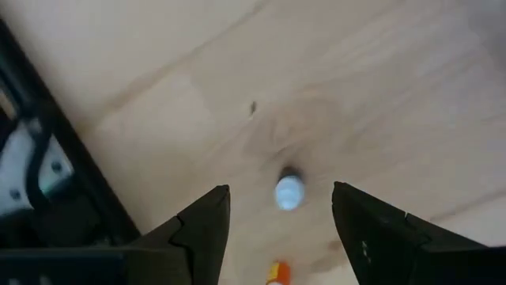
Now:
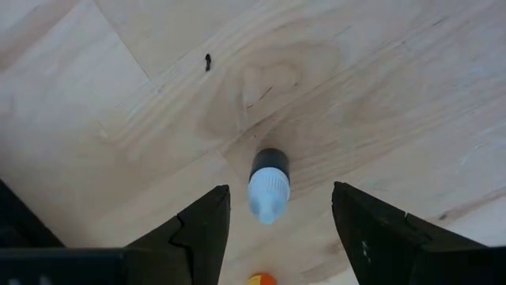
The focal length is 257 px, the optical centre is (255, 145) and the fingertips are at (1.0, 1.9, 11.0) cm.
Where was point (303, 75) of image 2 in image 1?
[315, 119]
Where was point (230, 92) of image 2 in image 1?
[266, 128]
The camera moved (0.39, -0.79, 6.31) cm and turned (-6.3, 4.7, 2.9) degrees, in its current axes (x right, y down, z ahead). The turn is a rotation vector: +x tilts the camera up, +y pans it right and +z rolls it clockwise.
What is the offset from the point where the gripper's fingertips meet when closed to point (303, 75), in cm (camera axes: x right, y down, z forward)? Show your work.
Match in image 1: (315, 119)
Lens distortion: small
Corrected for the turn = (315, 119) rotated by (6.3, -4.7, -2.9) degrees = (292, 88)
Shift in y = 88 − 75 = 13 px
Pixels from centre = 88 − 145 = -57 px
Depth = (focal length × move down − pixels from centre × move ahead) / shift = (257 × (-0.79) − (-57) × 6.31) / 13 = (-203.03 − (-359.67)) / 13 = 156.64 / 13 = 12.0 cm
Right of the camera = (x − centre x) × depth / focal length = (303 − 255) × 12.0 / 257 = 2.2 cm
Down from the camera = (y − centre y) × depth / focal length = (75 − 145) × 12.0 / 257 = -3.3 cm
From the fingertips = (right, down, depth) − fingertips = (2.2, -3.3, 12.0) − (1.0, 1.9, 11.0) = (1.2, -5.2, 1.0) cm
Between the fingers? no
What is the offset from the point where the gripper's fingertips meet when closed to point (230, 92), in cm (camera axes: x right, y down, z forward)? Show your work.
Match in image 1: (266, 128)
Lens distortion: small
Corrected for the turn = (266, 128) rotated by (6.3, -4.7, -2.9) degrees = (243, 99)
Shift in x = 243 − 230 = 13 px
Pixels from centre = 243 − 255 = -12 px
Depth = (focal length × move right − pixels from centre × move ahead) / shift = (257 × 0.39 − (-12) × 6.31) / 13 = (100.23 − (-75.72)) / 13 = 175.95 / 13 = 13.5 cm
Right of the camera = (x − centre x) × depth / focal length = (230 − 255) × 13.5 / 257 = -1.3 cm
Down from the camera = (y − centre y) × depth / focal length = (92 − 145) × 13.5 / 257 = -2.8 cm
From the fingertips = (right, down, depth) − fingertips = (-1.3, -2.8, 13.5) − (1.0, 1.9, 11.0) = (-2.3, -4.7, 2.5) cm
Between the fingers? no
